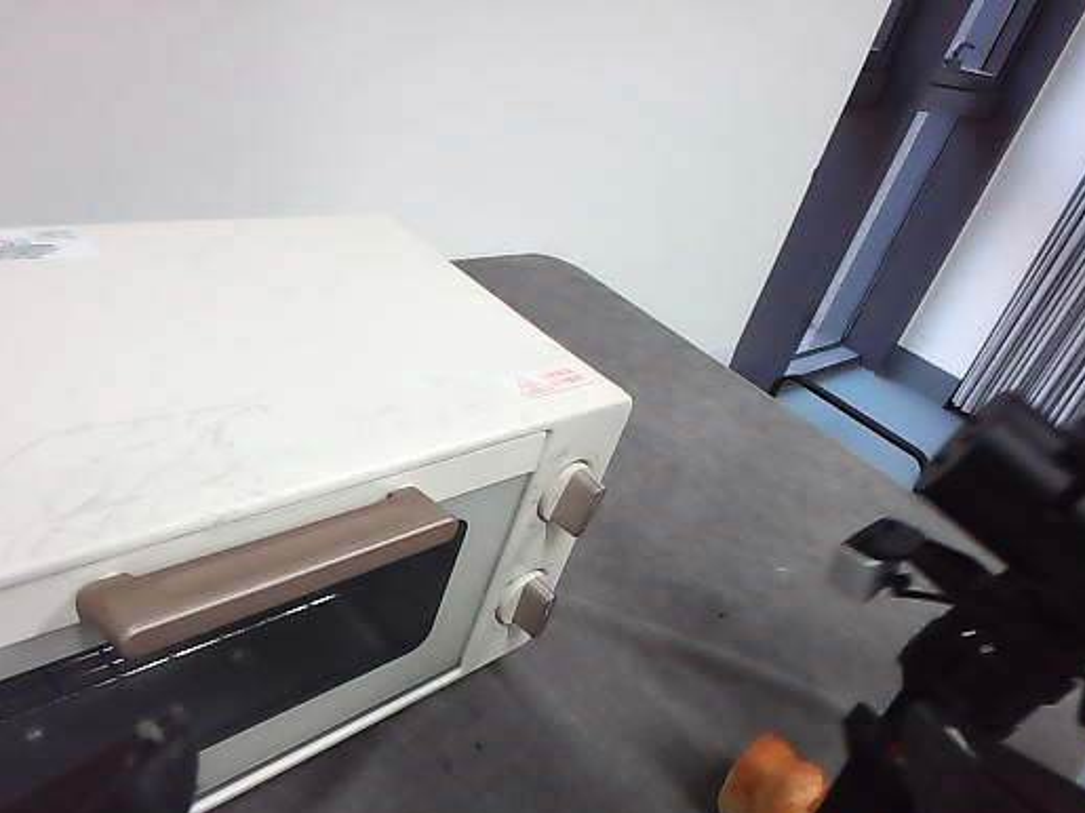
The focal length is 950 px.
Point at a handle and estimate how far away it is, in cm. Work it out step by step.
Pixel: (264, 576)
Endpoints: (86, 629), (451, 518)
Apparent size = sqrt((451 - 86)^2 + (629 - 518)^2) = 382 px
Actual size: about 13.2 cm
Distance from the camera = focal length * actual size / apparent size = 950 * 13.2 / 382 = 32.8 cm
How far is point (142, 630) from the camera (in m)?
0.282
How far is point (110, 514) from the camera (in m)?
0.298
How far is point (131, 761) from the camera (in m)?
0.105
